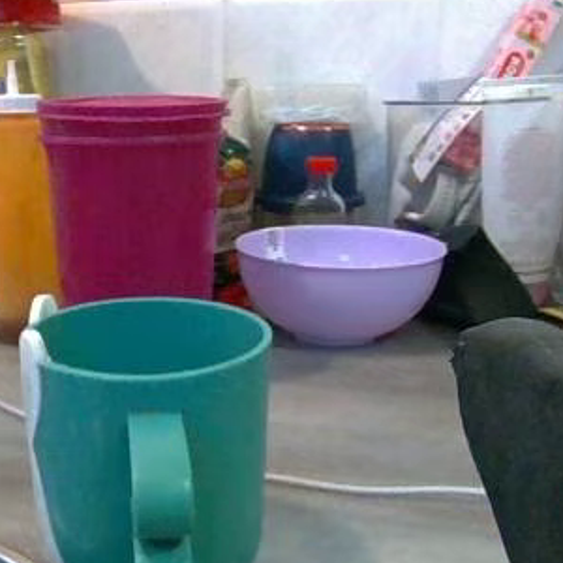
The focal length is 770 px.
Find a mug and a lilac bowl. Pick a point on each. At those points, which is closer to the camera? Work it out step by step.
Mug: pixel (145, 389), depth ≈ 20.5 cm
Lilac bowl: pixel (338, 286), depth ≈ 45.9 cm
Compare the depths: 20.5 < 45.9
Closer: mug
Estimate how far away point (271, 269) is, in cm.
48.6
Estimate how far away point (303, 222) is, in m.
0.61
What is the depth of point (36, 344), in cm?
22.4
